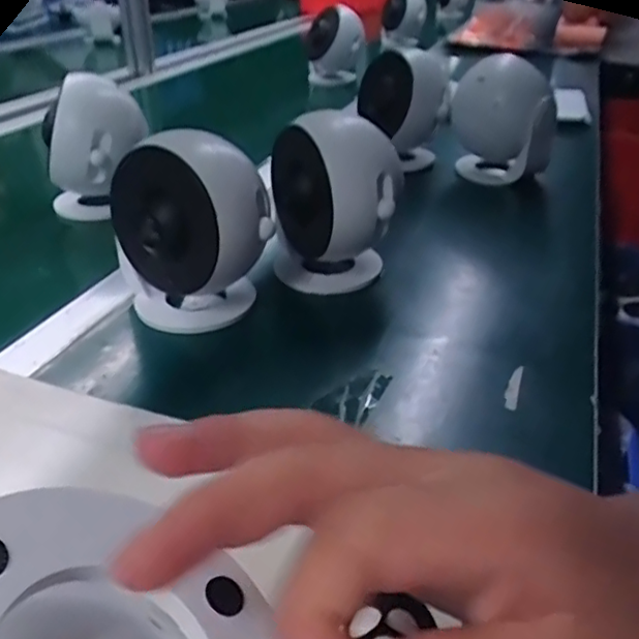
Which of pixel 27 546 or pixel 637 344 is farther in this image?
pixel 637 344

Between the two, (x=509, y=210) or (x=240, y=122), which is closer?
(x=509, y=210)

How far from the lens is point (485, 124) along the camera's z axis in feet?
2.226

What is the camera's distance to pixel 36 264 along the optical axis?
2.138 ft

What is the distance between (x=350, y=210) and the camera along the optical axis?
45.8 cm

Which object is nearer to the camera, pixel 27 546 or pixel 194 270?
pixel 27 546

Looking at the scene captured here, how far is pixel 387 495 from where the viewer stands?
0.135 m

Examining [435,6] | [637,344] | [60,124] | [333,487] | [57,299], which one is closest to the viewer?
[333,487]

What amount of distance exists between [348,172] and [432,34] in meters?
1.400

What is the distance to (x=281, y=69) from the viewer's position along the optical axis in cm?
121.5

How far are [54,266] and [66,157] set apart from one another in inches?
4.87

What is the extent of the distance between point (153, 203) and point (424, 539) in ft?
1.135

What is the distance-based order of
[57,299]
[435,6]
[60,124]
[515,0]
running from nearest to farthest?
[60,124]
[57,299]
[515,0]
[435,6]

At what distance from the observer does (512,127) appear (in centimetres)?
66.2

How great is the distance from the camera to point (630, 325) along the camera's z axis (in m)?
1.309

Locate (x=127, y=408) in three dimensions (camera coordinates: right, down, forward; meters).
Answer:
(-0.116, 0.054, 0.383)

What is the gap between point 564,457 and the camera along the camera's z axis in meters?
0.361

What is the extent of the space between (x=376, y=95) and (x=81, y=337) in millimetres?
433

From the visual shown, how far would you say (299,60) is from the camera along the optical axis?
1162 millimetres

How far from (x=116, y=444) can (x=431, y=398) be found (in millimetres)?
192

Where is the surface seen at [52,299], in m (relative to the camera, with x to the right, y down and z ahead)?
(-0.278, -0.021, 0.659)

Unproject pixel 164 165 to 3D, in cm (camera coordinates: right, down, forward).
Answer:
(-10.1, -10.0, 41.2)

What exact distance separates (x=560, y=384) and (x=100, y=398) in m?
0.297
